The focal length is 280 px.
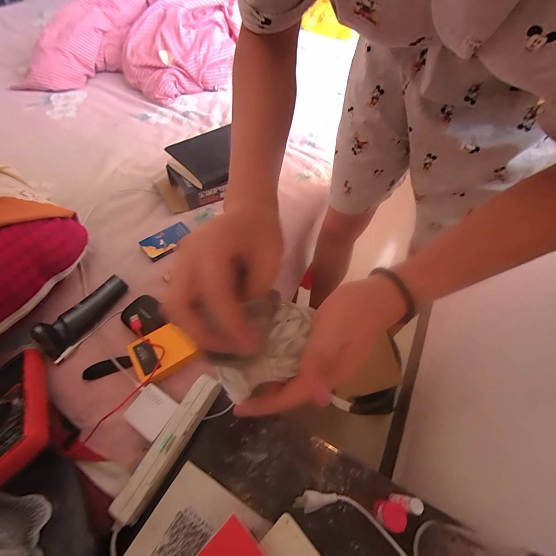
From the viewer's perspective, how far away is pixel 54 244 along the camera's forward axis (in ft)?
1.593

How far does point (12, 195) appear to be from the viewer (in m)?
0.480

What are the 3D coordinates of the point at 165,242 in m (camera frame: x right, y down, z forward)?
(-0.234, -0.074, 0.592)

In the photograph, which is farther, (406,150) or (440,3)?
(406,150)

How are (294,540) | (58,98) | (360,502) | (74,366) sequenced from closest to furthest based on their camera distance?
(294,540)
(360,502)
(74,366)
(58,98)

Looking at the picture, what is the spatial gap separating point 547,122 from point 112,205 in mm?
766

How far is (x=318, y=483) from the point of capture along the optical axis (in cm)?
40.4

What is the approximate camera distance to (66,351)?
1.515ft

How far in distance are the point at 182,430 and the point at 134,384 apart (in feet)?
0.420

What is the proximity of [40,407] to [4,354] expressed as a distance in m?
0.186

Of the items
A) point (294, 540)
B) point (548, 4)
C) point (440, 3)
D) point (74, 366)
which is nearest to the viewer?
point (548, 4)

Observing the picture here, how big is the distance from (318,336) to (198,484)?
33.1 centimetres

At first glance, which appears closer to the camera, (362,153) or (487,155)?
(487,155)

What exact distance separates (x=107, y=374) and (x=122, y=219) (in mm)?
350

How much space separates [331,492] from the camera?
1.289 ft

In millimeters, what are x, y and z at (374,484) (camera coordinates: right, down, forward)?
(140, 299, 412)

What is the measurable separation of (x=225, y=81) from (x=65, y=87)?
1.686 ft

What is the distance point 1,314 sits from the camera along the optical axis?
409 mm

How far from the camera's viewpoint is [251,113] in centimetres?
30.5

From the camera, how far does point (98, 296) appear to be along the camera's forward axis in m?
0.502

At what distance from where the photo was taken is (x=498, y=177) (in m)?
0.433

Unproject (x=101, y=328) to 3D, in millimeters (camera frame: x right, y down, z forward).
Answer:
(-311, 89, 502)
